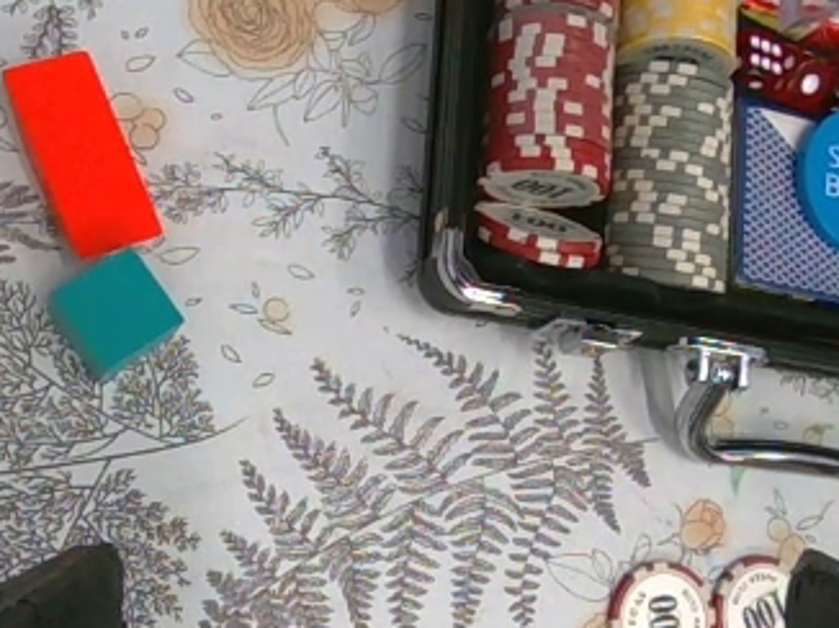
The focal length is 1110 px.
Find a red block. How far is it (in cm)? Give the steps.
Pixel: (57, 96)
Edge pixels: (40, 60), (120, 247)
Apparent size = sqrt((120 - 40)^2 + (247 - 60)^2) = 203 px
Real size: about 5.4 cm
Distance = focal length * real size / apparent size = 1110 * 5.4 / 203 = 29.5 cm
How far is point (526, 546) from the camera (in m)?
0.354
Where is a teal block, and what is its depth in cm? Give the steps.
Pixel: (111, 304)
Edge pixels: (70, 343), (155, 281)
Apparent size = sqrt((155 - 70)^2 + (343 - 281)^2) = 105 px
Real size: about 2.7 cm
Distance = focal length * real size / apparent size = 1110 * 2.7 / 105 = 28.5 cm
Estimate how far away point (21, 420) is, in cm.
30.1
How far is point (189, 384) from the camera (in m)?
0.319
